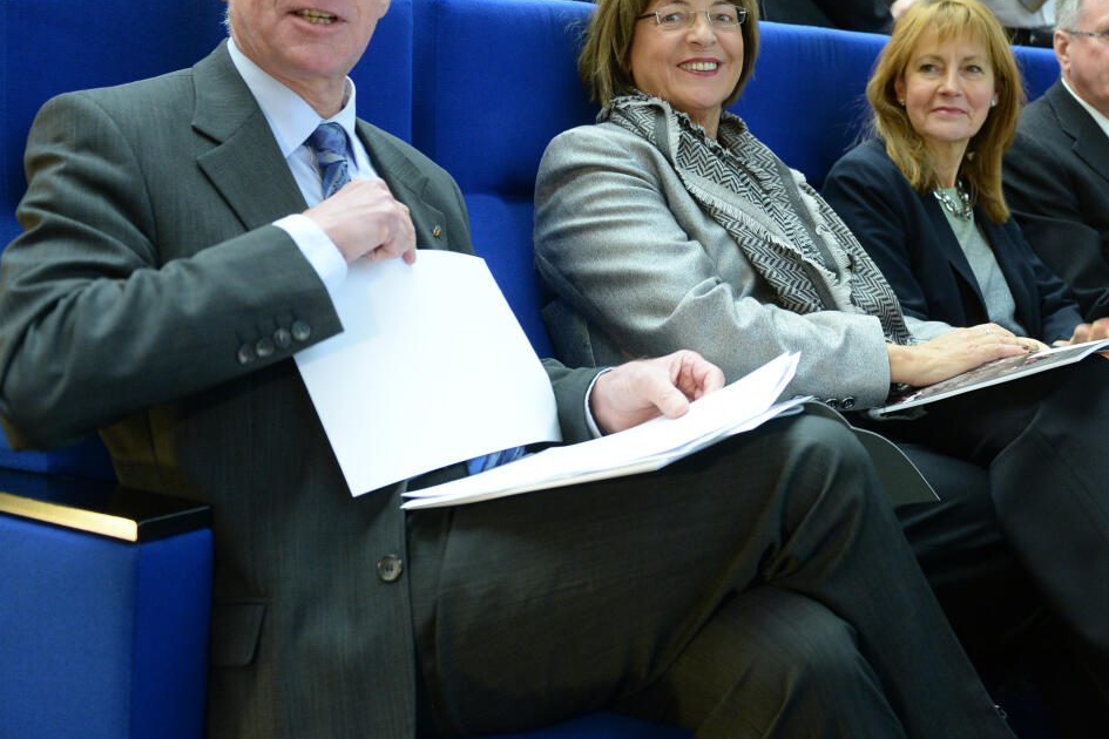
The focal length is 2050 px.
is the patterned scarf at pixel (x=765, y=212) further away than 1 meter from cam yes
distance the spot at pixel (x=1108, y=106) and the patterned scarf at pixel (x=765, y=212) The spot at pixel (x=1108, y=106) and the patterned scarf at pixel (x=765, y=212) are 0.79 meters apart.
Determine whether the spot at pixel (x=450, y=588) is located at a distance greater than 0.96 meters from the camera. yes
Can you tell how far the spot at pixel (x=552, y=46) is from the camera? Looking through the camera, the spot at pixel (x=552, y=46) is about 2.48 meters away.
Checking: how far is the spot at pixel (x=387, y=527) from my camera right now? In this image, the depth of the spot at pixel (x=387, y=527) is roughly 1.89 meters.
Give the depth of the spot at pixel (x=1108, y=106) relative to the camera. The distance between the lens and the spot at pixel (x=1108, y=106) is 3.03 meters.
